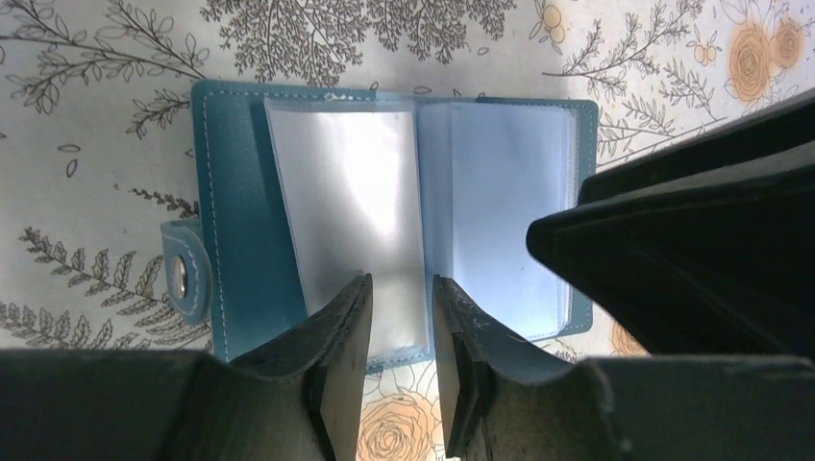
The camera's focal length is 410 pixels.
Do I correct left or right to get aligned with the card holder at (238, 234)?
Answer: left
